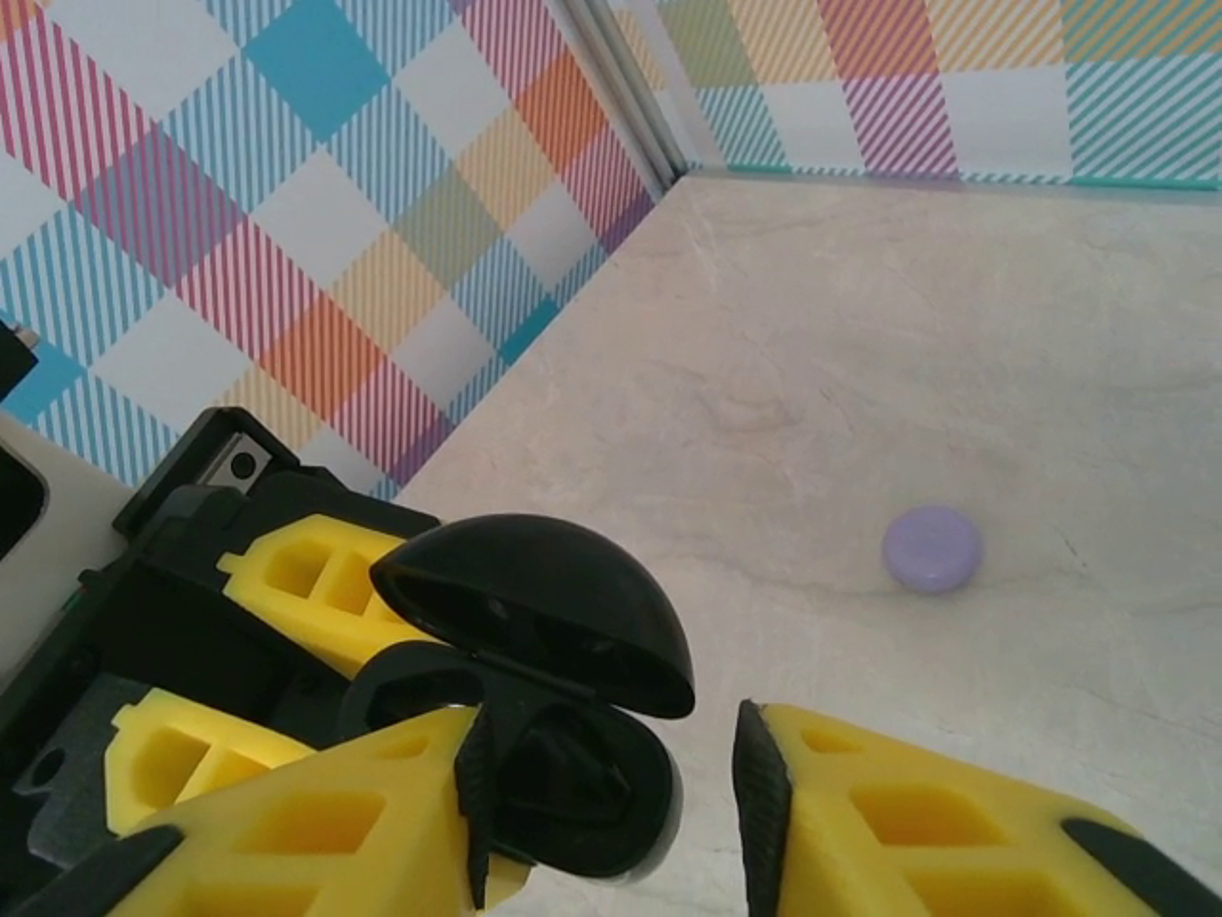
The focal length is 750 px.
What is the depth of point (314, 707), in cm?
14.2
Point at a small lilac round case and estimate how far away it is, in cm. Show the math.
Position in the image: (932, 549)
Endpoints: (933, 505), (933, 595)
Span in pixels = 595 − 505 = 90 px
True span ≈ 5.1 cm
Distance = focal length × true span / span in pixels = 750 × 5.1 / 90 = 42.5 cm
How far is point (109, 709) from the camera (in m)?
0.118
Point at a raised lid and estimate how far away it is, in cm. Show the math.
Position in the image: (539, 604)
Endpoints: (407, 543), (688, 652)
Span in pixels = √((688 − 407)² + (652 − 543)²) = 301 px
True span ≈ 4.0 cm
Distance = focal length × true span / span in pixels = 750 × 4.0 / 301 = 10.0 cm
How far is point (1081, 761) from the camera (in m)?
0.328
